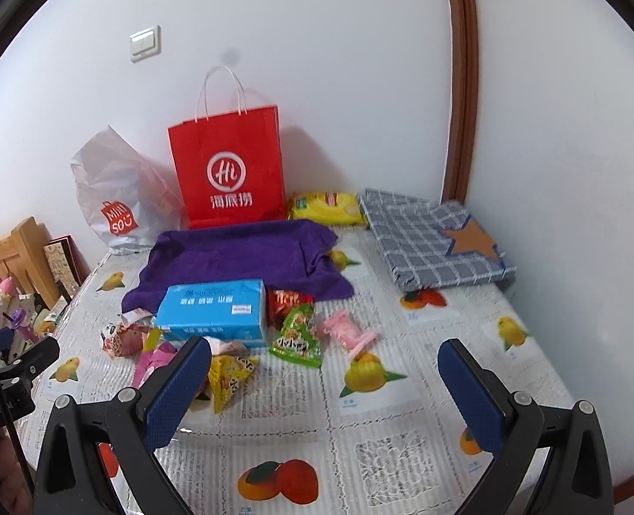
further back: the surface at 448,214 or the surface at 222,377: surface at 448,214
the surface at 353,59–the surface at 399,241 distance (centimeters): 45
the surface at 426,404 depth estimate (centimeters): 26
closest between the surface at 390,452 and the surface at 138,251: surface at 390,452
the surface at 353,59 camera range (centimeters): 50
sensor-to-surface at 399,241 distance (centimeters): 50
